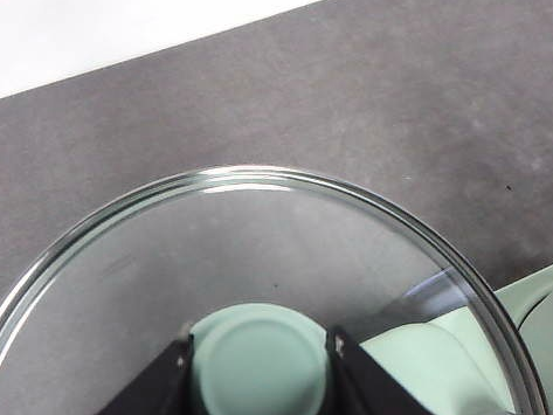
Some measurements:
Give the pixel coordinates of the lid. [112, 325]
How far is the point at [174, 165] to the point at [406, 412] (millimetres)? ~412 millimetres
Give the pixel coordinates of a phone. can't see any phone
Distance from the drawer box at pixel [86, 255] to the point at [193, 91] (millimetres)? not found
